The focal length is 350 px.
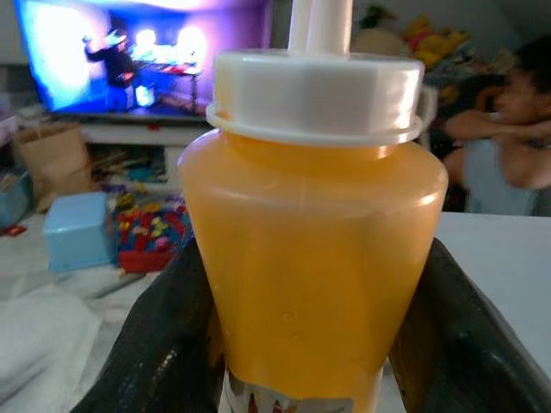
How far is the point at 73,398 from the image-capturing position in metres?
0.895

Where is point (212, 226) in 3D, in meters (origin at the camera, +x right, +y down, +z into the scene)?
(-0.010, 0.004, 0.058)

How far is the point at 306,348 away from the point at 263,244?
0.023m

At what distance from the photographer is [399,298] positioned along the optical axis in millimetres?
62

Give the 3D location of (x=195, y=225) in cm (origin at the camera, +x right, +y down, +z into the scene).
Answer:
(-1.4, 0.4, 6.1)

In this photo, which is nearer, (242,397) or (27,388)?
(242,397)

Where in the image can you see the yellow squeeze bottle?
[313, 258]

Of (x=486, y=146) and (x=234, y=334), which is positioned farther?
(x=486, y=146)

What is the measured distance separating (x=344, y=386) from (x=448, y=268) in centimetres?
3.1

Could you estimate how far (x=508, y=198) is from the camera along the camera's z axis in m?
0.926

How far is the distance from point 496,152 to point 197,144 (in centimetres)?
108.6

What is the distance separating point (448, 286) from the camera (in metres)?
0.062

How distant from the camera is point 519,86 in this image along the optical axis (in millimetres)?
924

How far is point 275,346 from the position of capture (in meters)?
0.064

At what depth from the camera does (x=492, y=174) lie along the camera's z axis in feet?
3.188

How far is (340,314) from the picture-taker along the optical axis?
6.0cm

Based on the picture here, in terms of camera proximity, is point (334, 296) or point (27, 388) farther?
point (27, 388)
